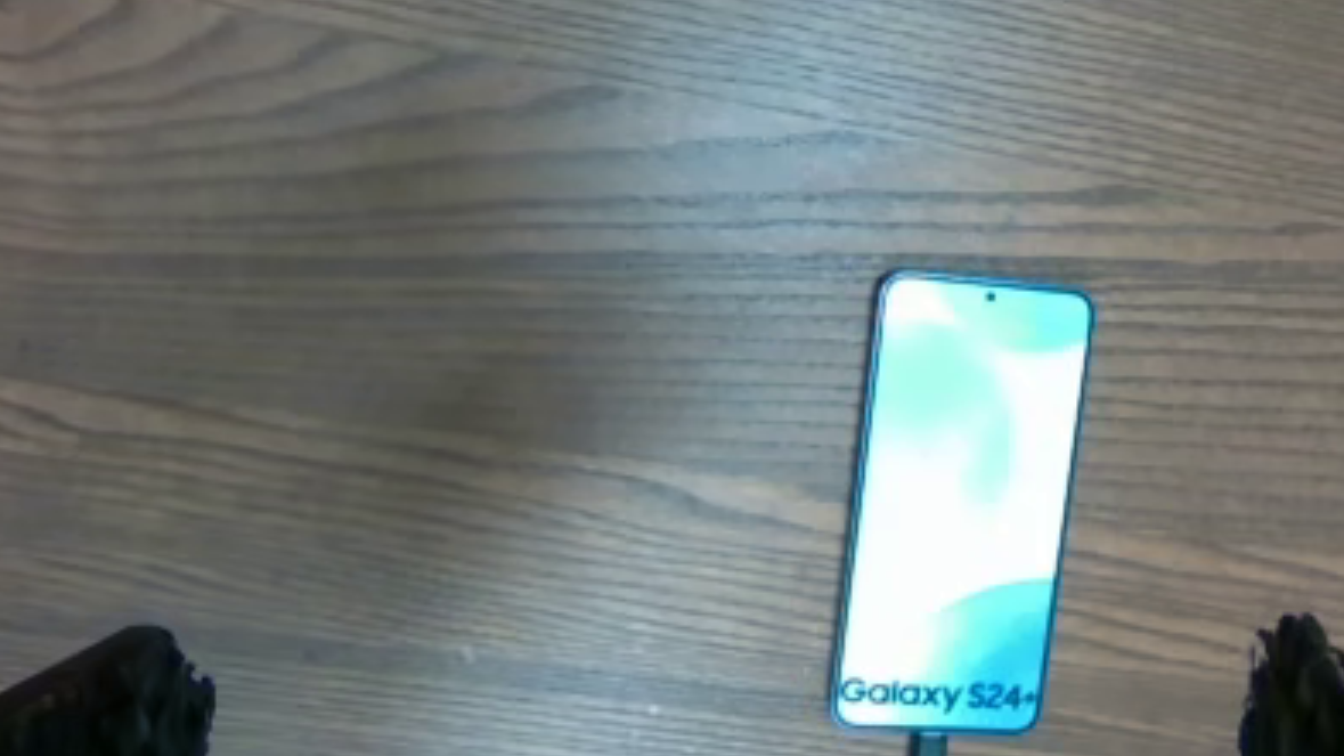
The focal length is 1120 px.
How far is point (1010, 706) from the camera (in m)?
0.389
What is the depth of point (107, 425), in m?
0.345
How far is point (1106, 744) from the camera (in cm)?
40.5
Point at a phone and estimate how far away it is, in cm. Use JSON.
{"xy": [983, 343], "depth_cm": 37.3}
